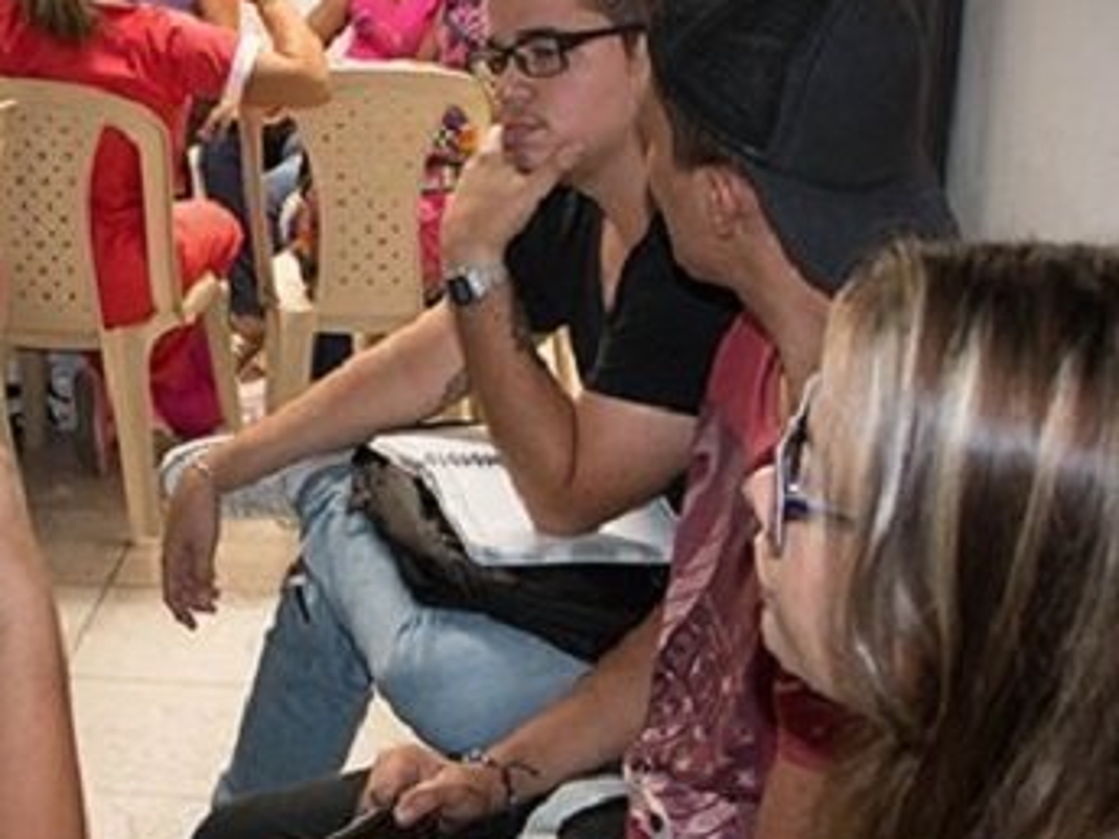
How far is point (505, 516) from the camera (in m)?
1.880
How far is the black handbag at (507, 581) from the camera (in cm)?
181.5
